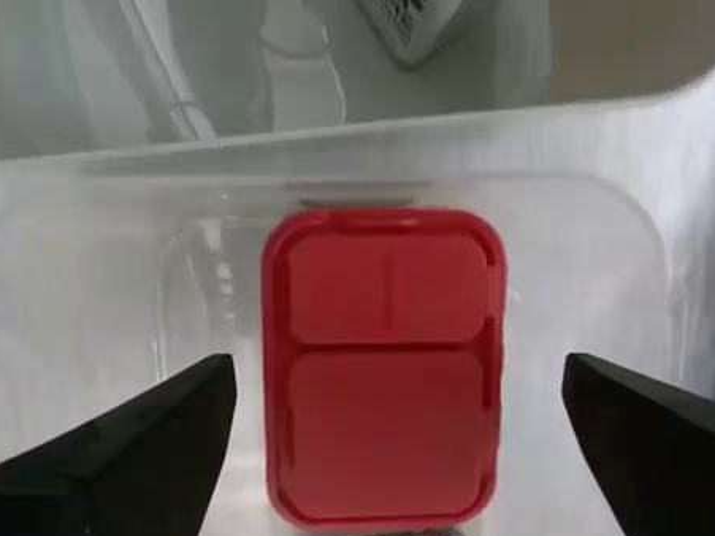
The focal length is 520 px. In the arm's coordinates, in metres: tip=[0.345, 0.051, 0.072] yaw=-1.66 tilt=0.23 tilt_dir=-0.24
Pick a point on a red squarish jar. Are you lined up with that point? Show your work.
Red squarish jar: at (384, 365)
Where the gripper would land: (406, 374)
Gap right in the picture ≈ -0.006 m
Gap up in the picture ≈ 0.006 m
Picture right, in the arm's axes = (cos(yaw), sin(yaw)) = (cos(-1.66), sin(-1.66)) = (-0.089, -0.996)
Picture up, in the arm's axes = (-sin(yaw), cos(yaw)) = (0.996, -0.089)
Move = gap right × picture right + gap up × picture up = -0.006 × (-0.089, -0.996) + 0.006 × (0.996, -0.089) = (0.007, 0.005) m
Goal = tip + move = (0.345, 0.051) + (0.007, 0.005) = (0.352, 0.056) m
Length of the move = √(0.007² + 0.005²) = 0.009 m
Lined up (within 0.02 m)? 0.009 < 0.02, so yes
